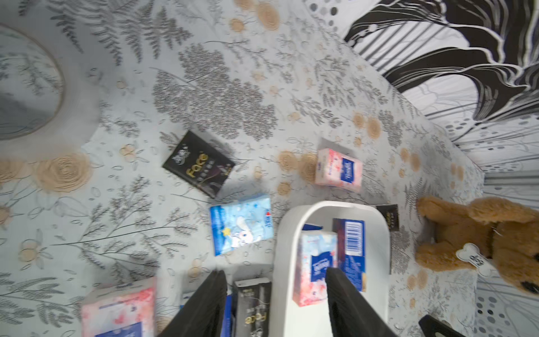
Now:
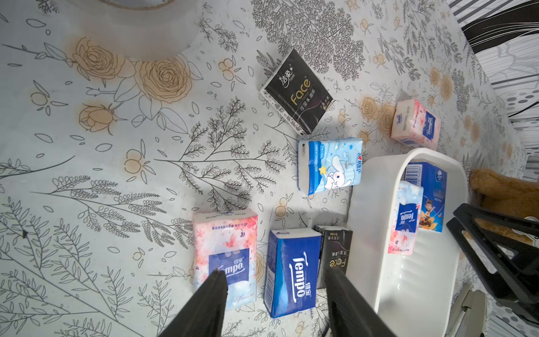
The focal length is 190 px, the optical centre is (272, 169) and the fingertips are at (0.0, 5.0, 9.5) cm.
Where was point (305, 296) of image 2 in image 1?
out of view
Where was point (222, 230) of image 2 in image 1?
[110, 308]
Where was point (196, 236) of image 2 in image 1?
[82, 317]
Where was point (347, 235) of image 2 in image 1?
[267, 288]
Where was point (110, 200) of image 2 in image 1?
[2, 291]
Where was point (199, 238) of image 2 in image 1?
[84, 319]
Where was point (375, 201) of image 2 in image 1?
[283, 255]
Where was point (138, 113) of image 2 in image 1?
[35, 206]
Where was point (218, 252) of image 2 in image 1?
[105, 331]
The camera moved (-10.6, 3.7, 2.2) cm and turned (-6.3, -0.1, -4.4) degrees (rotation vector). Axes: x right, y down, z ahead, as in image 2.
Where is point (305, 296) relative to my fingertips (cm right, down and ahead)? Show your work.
Same point in image 1: out of view, so can't triangulate
Depth by eye ≈ 19.1 cm
Right of the camera ≈ 3.3 cm
Down from the camera ≈ 12.0 cm
From the fingertips = (right, down, depth) − fingertips = (3.3, 12.0, 19.1) − (0.0, 5.0, 9.5) = (3.3, 7.0, 9.6) cm
Would closing now pinch that exact spot? no
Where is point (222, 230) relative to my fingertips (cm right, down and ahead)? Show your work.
Same point in image 1: (110, 308)
Lens distortion: small
Corrected for the turn = (110, 308) rotated by (6.3, 0.1, 4.4) degrees = (112, 266)
Parallax in x = 112 − 222 = -110 px
Pixels from centre = 112 − 272 = -160 px
Depth = (focal length × move right − pixels from centre × move ahead) ÷ parallax = (190 × (-10.6) − (-160) × 2.2) ÷ (-110) = (-2014 − (-352)) ÷ (-110) = -1662 ÷ (-110) = 15.1 cm
Right of the camera ≈ -4.0 cm
Down from the camera ≈ 4.5 cm
From the fingertips = (right, down, depth) − fingertips = (-4.0, 4.5, 15.1) − (0.0, 5.0, 9.5) = (-4.0, -0.5, 5.6) cm
Would closing now pinch that exact spot? no
